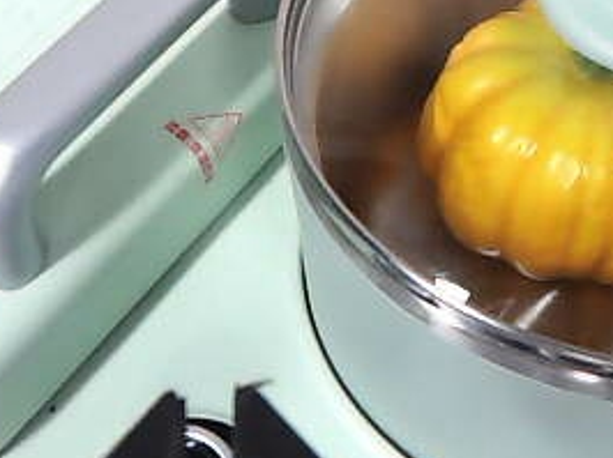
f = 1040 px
[request] Using depth, how far is point 74,88 from the yellow-orange pumpkin seen at 577,153? Answer in a sentence.
[reply] It comes to 124 mm.
[request] Where along the depth axis is point 312,81, counting from the camera? Tell me briefly.
[reply] Around 243 mm.
[request] Tell me the distance from the camera to the yellow-orange pumpkin seen at 577,153. Answer in a sentence.
[reply] Its depth is about 261 mm.
